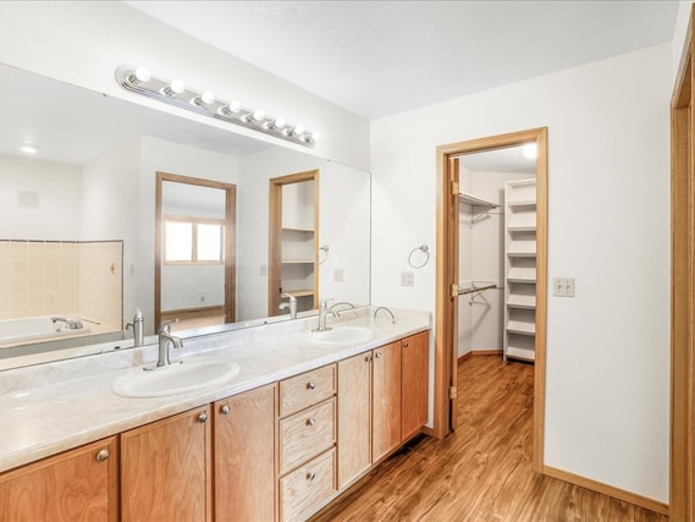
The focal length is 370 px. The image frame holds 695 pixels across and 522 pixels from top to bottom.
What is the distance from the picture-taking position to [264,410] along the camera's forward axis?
1.48 metres

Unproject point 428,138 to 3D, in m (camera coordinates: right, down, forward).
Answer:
(0.57, -0.85, 2.56)

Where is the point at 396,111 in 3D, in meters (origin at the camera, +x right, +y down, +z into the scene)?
(0.36, -1.08, 2.67)

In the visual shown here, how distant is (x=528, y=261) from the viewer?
450cm

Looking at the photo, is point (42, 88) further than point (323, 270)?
No

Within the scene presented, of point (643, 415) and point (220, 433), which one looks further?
point (643, 415)

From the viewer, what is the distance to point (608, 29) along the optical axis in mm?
1685

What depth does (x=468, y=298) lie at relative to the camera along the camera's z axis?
447 centimetres

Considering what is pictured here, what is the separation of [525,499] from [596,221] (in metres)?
1.53

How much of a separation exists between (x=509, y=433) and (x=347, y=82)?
103 inches

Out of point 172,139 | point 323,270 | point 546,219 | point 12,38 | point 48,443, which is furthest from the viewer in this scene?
point 323,270

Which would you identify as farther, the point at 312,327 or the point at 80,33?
the point at 312,327

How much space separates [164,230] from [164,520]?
116 centimetres

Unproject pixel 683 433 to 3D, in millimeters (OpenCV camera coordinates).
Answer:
(1534, 786, 1650)

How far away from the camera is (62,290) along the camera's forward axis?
149cm

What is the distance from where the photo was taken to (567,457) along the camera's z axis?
2078mm

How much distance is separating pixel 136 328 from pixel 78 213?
1.71ft

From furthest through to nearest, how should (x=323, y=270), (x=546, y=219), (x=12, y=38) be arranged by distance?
(x=323, y=270) → (x=546, y=219) → (x=12, y=38)

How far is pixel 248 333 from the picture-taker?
2022 millimetres

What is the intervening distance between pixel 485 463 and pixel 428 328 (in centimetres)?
88

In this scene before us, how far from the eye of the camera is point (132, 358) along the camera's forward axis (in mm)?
1563

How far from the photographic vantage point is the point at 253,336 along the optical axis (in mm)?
2047

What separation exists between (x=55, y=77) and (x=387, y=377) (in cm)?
207
